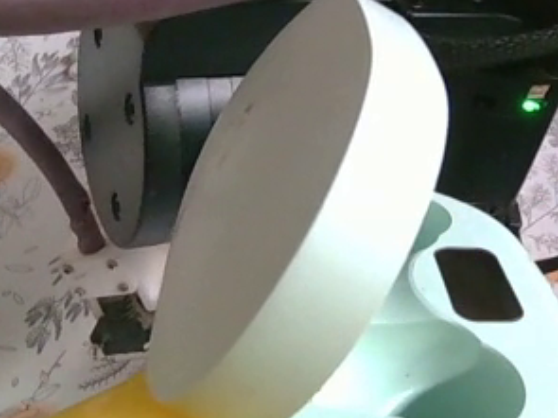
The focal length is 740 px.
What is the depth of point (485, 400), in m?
0.08
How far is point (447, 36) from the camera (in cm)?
15.1
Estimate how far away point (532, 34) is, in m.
0.15
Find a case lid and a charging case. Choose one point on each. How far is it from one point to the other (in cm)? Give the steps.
Case lid: at (311, 190), depth ≈ 6.4 cm
Charging case: at (377, 345), depth ≈ 7.8 cm
Gap in the image plane ≈ 1.9 cm
Depth gap = 7.8 - 6.4 = 1.4 cm
Distance = sqrt(gap in the image plane^2 + depth gap^2) = sqrt(1.9^2 + 1.4^2) = 2.4 cm
